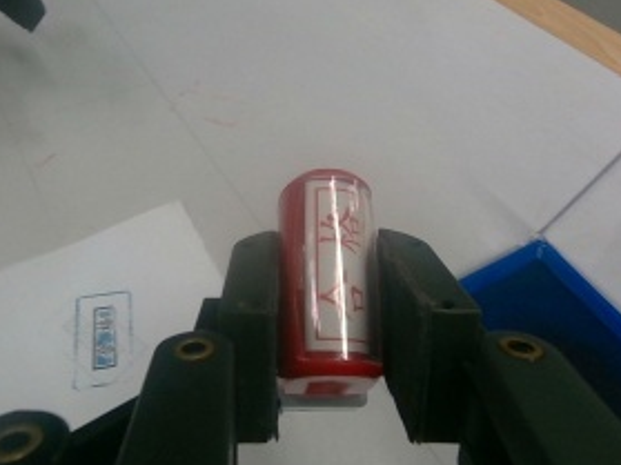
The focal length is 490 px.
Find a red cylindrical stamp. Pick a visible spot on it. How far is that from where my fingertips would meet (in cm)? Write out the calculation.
Where the fingertips would meet: pixel (322, 272), depth ≈ 11.2 cm
Red cylindrical stamp: pixel (328, 350), depth ≈ 8.5 cm
Forward = object depth − fingertip depth = 8.5 − 11.2 = -2.7 cm
Right of the fingertips ≈ -0.1 cm
Down from the fingertips ≈ 1.2 cm
Distance = √(forward² + right² + down²) = √((-2.7)² + (-0.1)² + 1.2²) = 3.0 cm
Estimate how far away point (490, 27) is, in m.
0.38
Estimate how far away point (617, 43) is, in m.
0.41
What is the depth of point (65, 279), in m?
0.22
